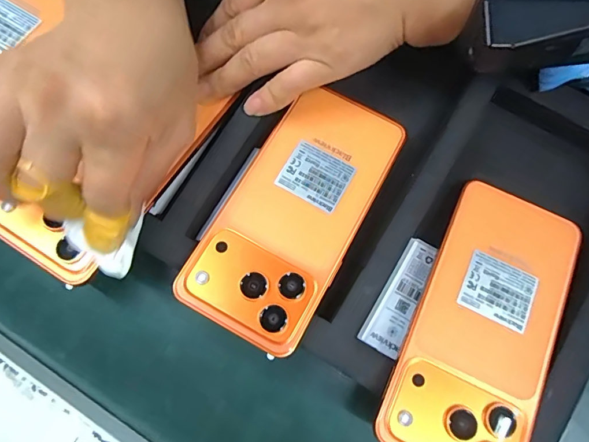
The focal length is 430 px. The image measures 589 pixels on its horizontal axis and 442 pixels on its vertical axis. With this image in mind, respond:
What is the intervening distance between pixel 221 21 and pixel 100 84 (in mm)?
121

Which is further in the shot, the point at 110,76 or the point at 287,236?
the point at 287,236

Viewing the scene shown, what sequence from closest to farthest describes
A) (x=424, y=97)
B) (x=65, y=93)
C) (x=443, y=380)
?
(x=65, y=93) < (x=443, y=380) < (x=424, y=97)

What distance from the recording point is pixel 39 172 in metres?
0.182

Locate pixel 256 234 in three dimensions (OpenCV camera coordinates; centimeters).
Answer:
(-2.2, 0.8, 24.5)

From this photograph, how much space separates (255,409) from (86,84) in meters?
0.205

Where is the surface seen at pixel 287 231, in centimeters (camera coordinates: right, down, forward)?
(-0.4, 0.6, 24.6)

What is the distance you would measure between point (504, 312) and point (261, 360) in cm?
14.9

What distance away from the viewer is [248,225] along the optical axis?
246mm

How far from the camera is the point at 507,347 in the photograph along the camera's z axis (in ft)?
0.782

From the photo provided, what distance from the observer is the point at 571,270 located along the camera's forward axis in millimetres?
251

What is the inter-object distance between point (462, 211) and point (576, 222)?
7.1 centimetres

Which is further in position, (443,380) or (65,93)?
(443,380)

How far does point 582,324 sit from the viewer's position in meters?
0.238

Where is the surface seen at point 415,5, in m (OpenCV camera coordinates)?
(0.065, -0.116, 0.231)

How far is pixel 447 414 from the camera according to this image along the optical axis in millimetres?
221

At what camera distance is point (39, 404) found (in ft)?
0.803

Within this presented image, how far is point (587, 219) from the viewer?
261mm

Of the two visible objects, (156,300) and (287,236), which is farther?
(156,300)

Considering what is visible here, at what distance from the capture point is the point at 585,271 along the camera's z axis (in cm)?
24.7

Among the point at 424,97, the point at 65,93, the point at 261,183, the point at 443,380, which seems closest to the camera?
the point at 65,93

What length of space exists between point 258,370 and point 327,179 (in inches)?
5.08
